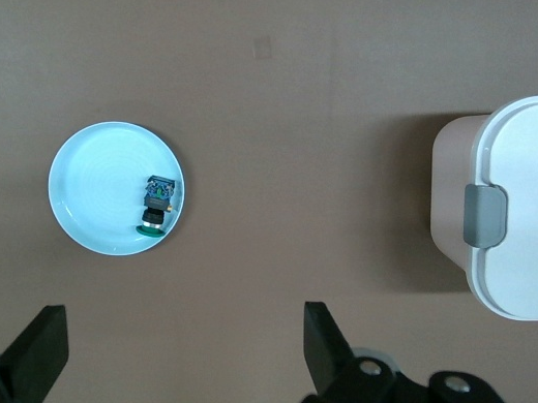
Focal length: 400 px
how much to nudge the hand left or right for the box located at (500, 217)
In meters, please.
0.299 meters to the right.
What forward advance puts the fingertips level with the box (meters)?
About 0.236 meters along the axis.
